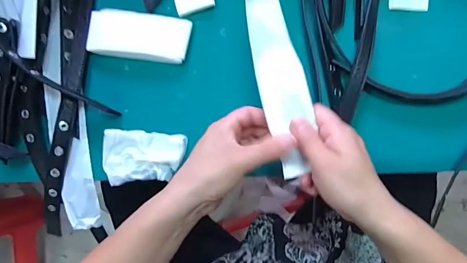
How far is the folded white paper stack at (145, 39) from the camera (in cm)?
41.9
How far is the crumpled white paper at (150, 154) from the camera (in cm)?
41.6
